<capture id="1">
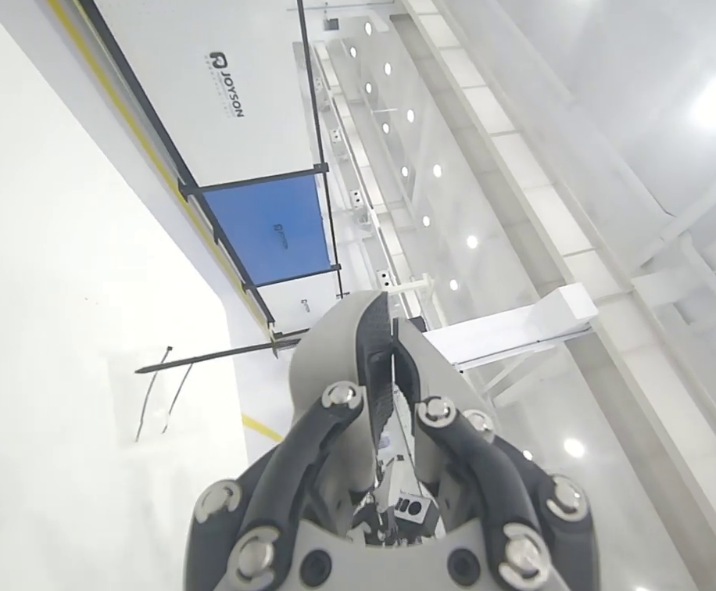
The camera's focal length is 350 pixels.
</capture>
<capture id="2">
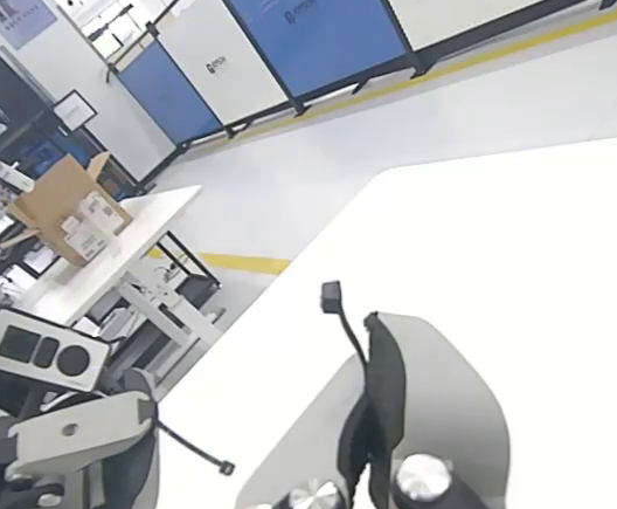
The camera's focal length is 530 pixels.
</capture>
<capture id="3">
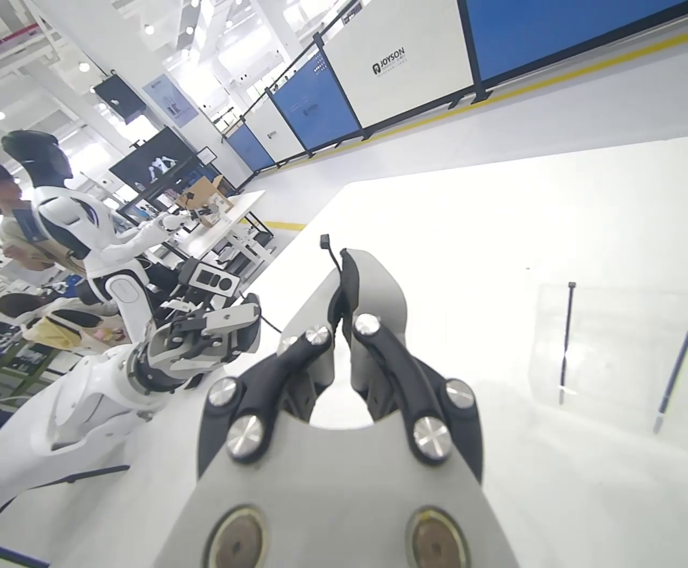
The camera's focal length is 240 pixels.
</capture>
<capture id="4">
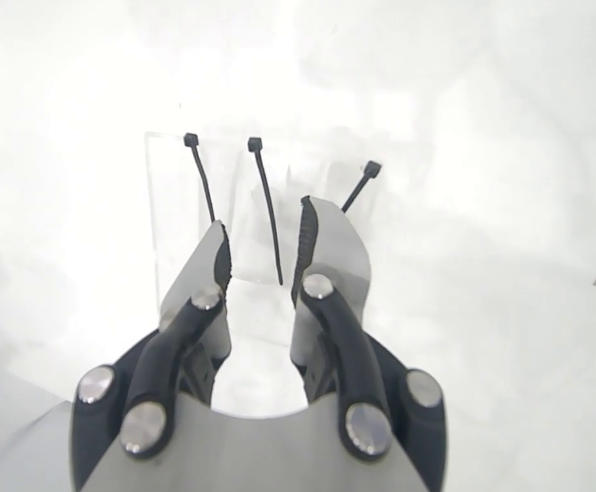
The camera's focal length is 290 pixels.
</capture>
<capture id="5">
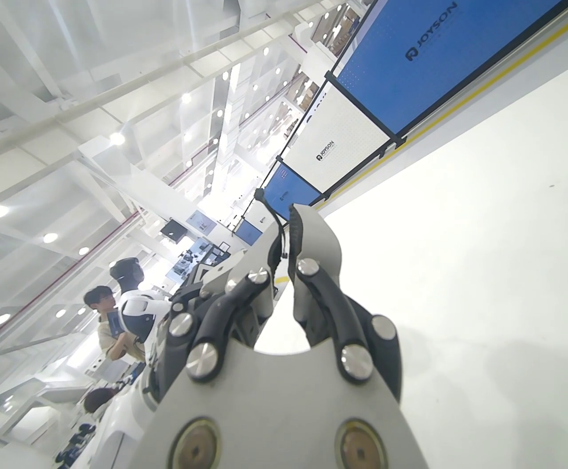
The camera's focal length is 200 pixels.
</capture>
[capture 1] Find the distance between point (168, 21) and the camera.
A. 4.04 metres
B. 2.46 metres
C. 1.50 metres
C. 1.50 metres
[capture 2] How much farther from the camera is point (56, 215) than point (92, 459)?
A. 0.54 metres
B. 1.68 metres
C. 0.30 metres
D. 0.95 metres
B. 1.68 metres
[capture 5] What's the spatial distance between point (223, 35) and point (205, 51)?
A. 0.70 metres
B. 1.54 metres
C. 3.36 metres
A. 0.70 metres
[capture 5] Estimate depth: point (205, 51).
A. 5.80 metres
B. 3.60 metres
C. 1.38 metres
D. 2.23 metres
B. 3.60 metres
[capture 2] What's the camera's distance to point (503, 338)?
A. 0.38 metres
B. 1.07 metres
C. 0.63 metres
A. 0.38 metres
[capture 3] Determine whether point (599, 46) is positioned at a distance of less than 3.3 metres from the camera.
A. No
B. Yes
B. Yes
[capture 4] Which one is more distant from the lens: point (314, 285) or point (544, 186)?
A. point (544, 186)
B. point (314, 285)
A. point (544, 186)
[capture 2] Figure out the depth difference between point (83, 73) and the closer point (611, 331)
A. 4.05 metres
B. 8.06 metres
A. 4.05 metres
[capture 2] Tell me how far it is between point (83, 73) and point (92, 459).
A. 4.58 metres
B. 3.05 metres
A. 4.58 metres
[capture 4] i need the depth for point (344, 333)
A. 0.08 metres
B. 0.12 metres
A. 0.08 metres
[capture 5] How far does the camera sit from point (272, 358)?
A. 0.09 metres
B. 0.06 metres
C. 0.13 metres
B. 0.06 metres
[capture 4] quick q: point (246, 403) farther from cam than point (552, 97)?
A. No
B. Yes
B. Yes
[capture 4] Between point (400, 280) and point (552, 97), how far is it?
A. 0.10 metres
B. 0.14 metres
A. 0.10 metres
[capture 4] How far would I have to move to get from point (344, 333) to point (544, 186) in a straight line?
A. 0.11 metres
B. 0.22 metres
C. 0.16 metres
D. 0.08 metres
A. 0.11 metres
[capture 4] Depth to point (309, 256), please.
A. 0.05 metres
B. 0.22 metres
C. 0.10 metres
C. 0.10 metres
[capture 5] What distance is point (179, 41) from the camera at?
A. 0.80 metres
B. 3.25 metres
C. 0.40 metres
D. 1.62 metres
B. 3.25 metres
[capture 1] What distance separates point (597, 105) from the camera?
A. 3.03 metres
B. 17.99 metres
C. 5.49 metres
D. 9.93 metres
A. 3.03 metres
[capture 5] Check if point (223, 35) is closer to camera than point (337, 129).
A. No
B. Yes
A. No
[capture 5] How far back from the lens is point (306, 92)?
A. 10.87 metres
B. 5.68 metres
B. 5.68 metres
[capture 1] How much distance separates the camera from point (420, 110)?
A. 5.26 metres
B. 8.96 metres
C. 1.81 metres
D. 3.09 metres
A. 5.26 metres
